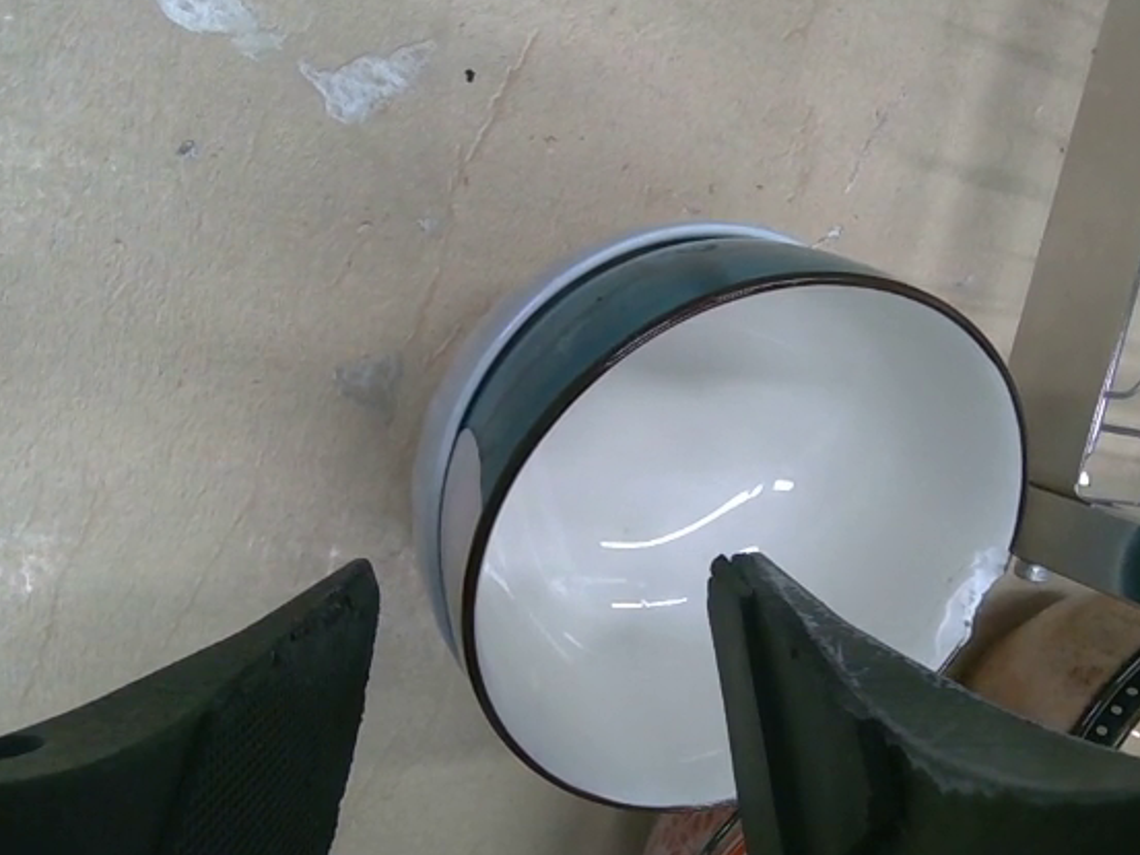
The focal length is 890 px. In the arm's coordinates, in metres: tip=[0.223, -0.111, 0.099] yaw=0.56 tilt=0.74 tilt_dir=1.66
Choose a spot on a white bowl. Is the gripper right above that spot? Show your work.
White bowl: pixel (743, 400)
Where the gripper would land: (442, 455)
Offset right in the picture ≈ 0.055 m
Offset up in the picture ≈ 0.021 m
Picture right, in the arm's axes = (cos(yaw), sin(yaw)) = (cos(0.56), sin(0.56)) = (0.847, 0.531)
Picture up, in the arm's axes = (-sin(yaw), cos(yaw)) = (-0.531, 0.847)
Move = offset right × picture right + offset up × picture up = 0.055 × (0.847, 0.531) + 0.021 × (-0.531, 0.847) = (0.035, 0.047) m
New position = tip + move = (0.223, -0.111) + (0.035, 0.047) = (0.258, -0.064) m
Length of the move = √(0.035² + 0.047²) = 0.059 m
Lined up (within 0.02 m)? 0.059 ≥ 0.02, so no
